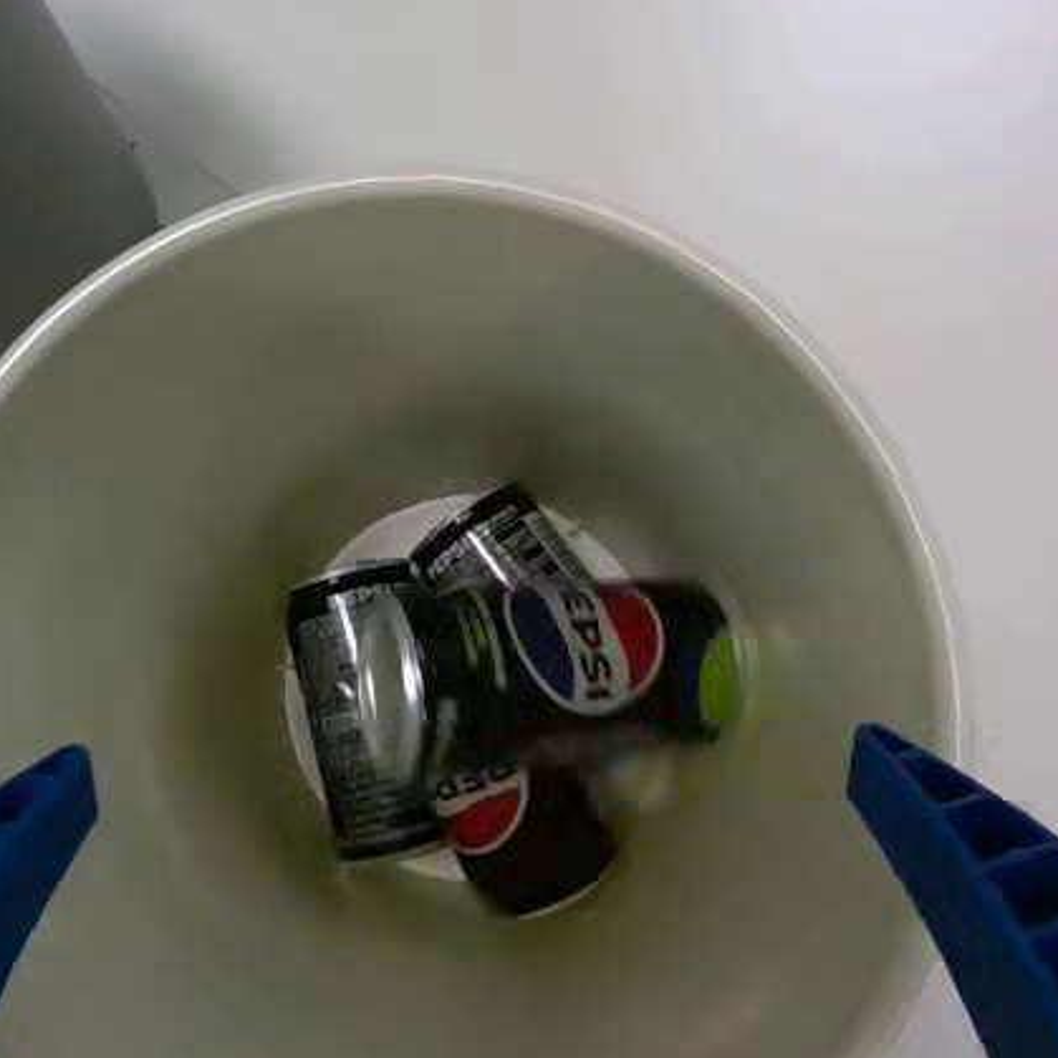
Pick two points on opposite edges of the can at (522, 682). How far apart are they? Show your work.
Actual size ≈ 12.6 cm
Opposite edges: (361, 686), (740, 678)
Apparent size = √((740 − 361)² + (686 − 678)²) = 379 px
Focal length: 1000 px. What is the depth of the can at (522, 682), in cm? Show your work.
Depth = focal length × actual size ÷ apparent size = 1000 × 12.6 ÷ 379 = 33.2 cm
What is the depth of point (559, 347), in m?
0.25
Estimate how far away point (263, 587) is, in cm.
35.1
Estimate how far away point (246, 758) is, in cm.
33.4
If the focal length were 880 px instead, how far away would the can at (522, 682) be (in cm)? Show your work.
Depth = focal length × actual size ÷ apparent size = 880 × 12.6 ÷ 379 = 29.3 cm
